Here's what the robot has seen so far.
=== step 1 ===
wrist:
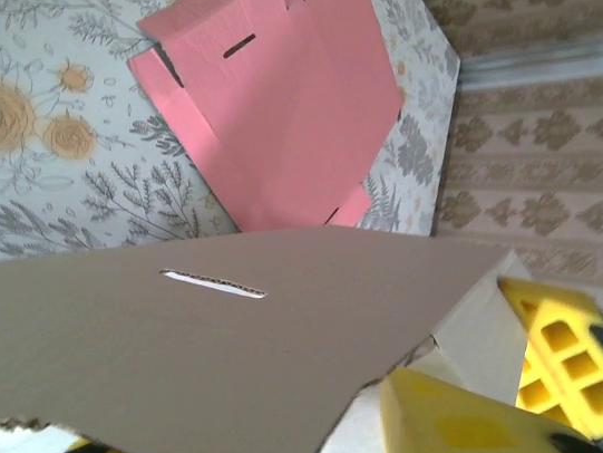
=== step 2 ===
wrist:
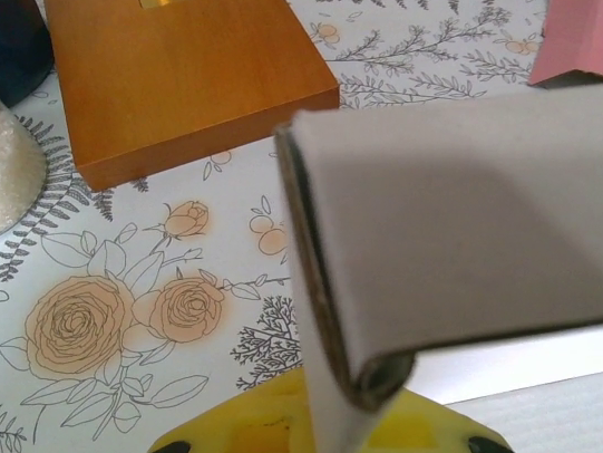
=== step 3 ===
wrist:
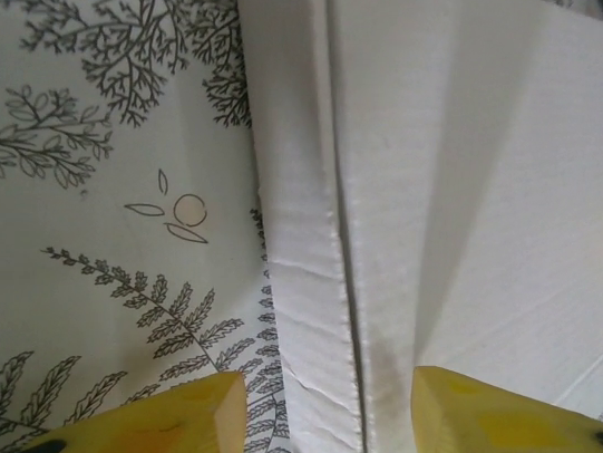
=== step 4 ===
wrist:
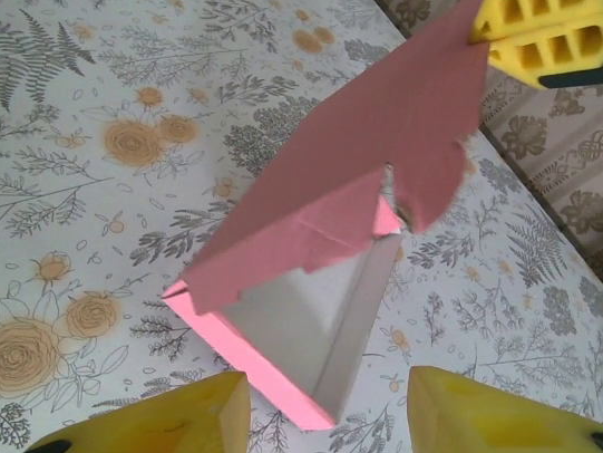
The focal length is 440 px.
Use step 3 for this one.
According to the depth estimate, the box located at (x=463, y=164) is 10.6 cm from the camera.
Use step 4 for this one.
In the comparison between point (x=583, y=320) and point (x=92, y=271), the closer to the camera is point (x=92, y=271).
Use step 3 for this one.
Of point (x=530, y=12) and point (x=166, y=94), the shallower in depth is point (x=166, y=94).
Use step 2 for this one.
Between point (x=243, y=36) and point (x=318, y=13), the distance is 6.0 cm.
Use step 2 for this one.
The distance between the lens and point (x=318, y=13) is 25.5 cm.
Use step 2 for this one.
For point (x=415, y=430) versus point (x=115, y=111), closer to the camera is point (x=415, y=430).
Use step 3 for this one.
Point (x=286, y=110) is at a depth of 8.8 cm.
